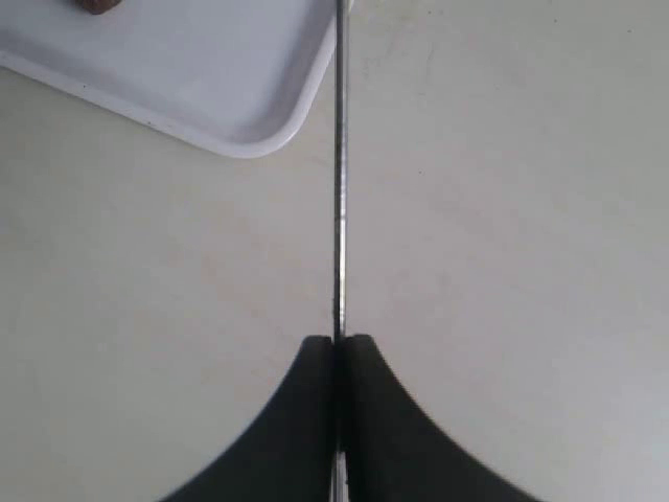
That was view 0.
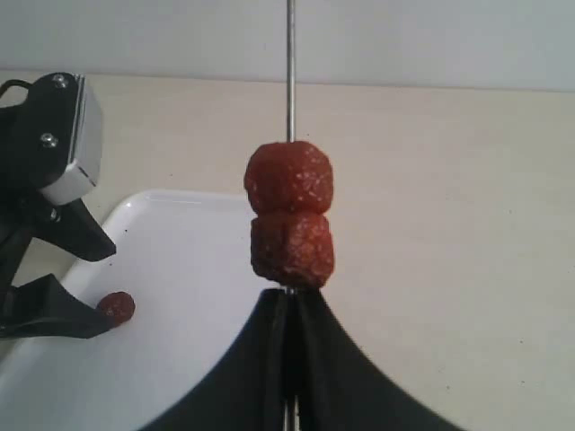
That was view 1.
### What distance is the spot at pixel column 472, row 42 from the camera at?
41.8 centimetres

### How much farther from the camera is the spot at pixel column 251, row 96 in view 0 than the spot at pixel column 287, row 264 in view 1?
14.2 centimetres

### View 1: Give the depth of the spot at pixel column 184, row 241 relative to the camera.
36.9 centimetres

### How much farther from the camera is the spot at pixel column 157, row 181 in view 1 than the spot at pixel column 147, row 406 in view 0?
20.5 centimetres

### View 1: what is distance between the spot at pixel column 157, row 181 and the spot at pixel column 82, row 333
17.4 centimetres

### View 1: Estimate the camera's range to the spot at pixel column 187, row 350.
29.8 centimetres

